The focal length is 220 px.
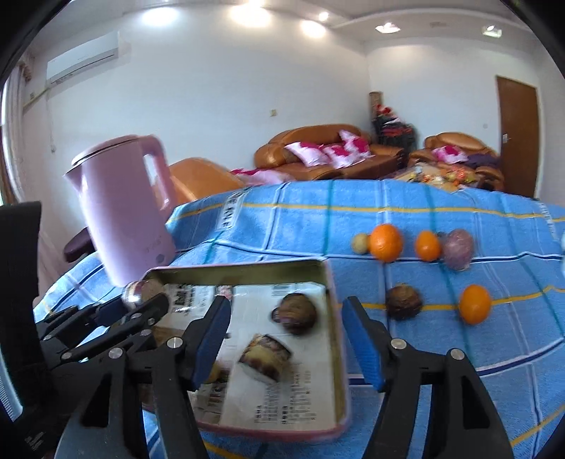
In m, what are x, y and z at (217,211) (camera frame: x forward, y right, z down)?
(0.349, -0.112, -0.053)

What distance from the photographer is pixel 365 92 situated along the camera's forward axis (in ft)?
10.452

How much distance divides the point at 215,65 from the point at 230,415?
105.98 inches

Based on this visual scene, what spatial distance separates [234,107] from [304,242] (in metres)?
2.371

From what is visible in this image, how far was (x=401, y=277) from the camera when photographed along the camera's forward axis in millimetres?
216

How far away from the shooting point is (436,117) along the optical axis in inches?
102.98

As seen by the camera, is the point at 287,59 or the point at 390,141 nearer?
the point at 287,59

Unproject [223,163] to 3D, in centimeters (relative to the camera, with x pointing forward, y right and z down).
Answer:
(218.7, -67.0, -87.0)

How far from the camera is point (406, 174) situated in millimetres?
1531

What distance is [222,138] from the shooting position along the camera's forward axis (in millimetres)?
2088

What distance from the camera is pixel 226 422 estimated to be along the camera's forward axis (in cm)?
11.2

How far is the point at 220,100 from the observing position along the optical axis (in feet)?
6.249

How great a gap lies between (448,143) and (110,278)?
3.927 meters

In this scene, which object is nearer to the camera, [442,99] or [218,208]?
[218,208]

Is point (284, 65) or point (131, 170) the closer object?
point (131, 170)

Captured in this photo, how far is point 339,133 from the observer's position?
8.848 ft

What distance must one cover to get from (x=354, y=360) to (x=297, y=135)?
101.58 inches

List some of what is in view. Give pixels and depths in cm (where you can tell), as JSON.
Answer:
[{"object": "small yellow fruit", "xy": [360, 243], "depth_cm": 25.6}, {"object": "metal tray", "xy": [335, 317]}, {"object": "dark round fruit", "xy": [295, 312], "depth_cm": 17.7}, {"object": "tall pink kettle", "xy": [123, 208], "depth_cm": 23.5}, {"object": "purple fruit", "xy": [457, 249], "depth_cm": 18.6}]
